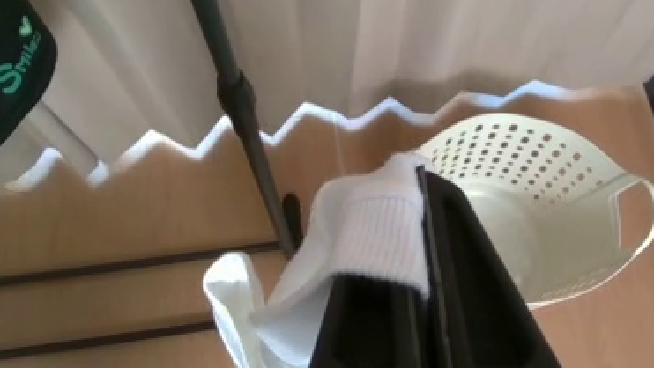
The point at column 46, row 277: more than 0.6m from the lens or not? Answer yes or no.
Yes.
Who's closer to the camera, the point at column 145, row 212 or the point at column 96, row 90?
The point at column 96, row 90.
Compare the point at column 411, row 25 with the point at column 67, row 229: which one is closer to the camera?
The point at column 411, row 25.
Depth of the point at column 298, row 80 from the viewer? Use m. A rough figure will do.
1.4m.
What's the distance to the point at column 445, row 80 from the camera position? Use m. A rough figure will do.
1.4m.
